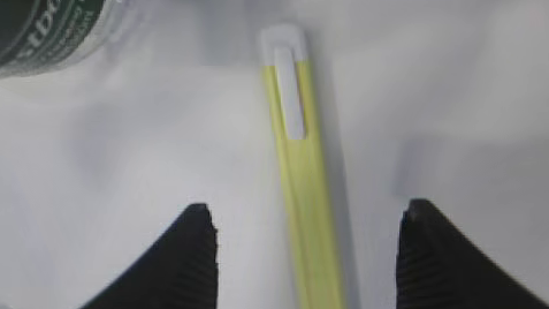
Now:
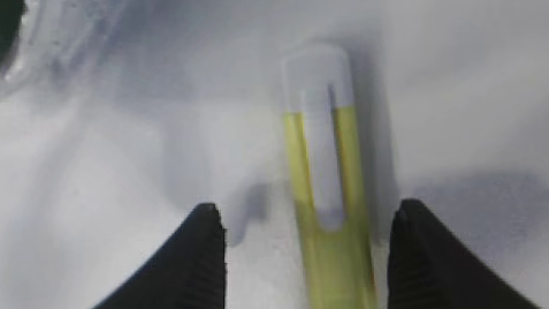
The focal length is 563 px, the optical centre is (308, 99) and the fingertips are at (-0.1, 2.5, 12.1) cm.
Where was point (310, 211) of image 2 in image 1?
[281, 133]
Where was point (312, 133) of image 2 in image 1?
[282, 76]
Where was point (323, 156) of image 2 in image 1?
[289, 91]
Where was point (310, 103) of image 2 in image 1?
[279, 57]
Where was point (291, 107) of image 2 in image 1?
[267, 62]
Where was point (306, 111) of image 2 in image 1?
[277, 63]
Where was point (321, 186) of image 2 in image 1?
[289, 111]
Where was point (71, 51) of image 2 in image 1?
[120, 34]
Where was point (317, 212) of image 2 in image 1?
[286, 130]
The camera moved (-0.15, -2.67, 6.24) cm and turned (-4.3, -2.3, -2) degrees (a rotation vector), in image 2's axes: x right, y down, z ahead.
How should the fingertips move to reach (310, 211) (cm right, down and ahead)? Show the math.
Same point in image 1: (281, 133)
Lens distortion: small
With the camera's turn undone = (281, 133) rotated by (4.3, 2.3, 2) degrees = (303, 90)
Disparity in y = 90 - 211 = -121 px
Pixels from centre = 90 - 99 = -9 px
Depth = (focal length * move down - pixels from centre * move ahead) / disparity = (563 * (-2.67) - (-9) * 6.24) / (-121) = (-1503.21 - (-56.16)) / (-121) = -1447.05 / (-121) = 12.0 cm
Right of the camera = (x - centre x) * depth / focal length = (310 - 308) * 12.0 / 563 = 0.0 cm
Down from the camera = (y - centre y) * depth / focal length = (211 - 99) * 12.0 / 563 = 2.4 cm
Offset = (right, down, depth) - fingertips = (0.0, 2.4, 12.0) - (-0.1, 2.5, 12.1) = (0.1, -0.1, -0.1) cm
Between the fingers? yes
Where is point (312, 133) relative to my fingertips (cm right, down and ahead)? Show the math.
Same point in image 1: (282, 76)
Lens distortion: small
With the camera's turn undone = (282, 76) rotated by (4.3, 2.3, 2) degrees = (306, 33)
Disparity in y = 33 - 133 = -100 px
Pixels from centre = 33 - 99 = -66 px
Depth = (focal length * move down - pixels from centre * move ahead) / disparity = (563 * (-2.67) - (-66) * 6.24) / (-100) = (-1503.21 - (-411.84)) / (-100) = -1091.37 / (-100) = 10.9 cm
Right of the camera = (x - centre x) * depth / focal length = (312 - 308) * 10.9 / 563 = 0.1 cm
Down from the camera = (y - centre y) * depth / focal length = (133 - 99) * 10.9 / 563 = 0.7 cm
Offset = (right, down, depth) - fingertips = (0.1, 0.7, 10.9) - (-0.1, 2.5, 12.1) = (0.2, -1.8, -1.2) cm
Between the fingers? no
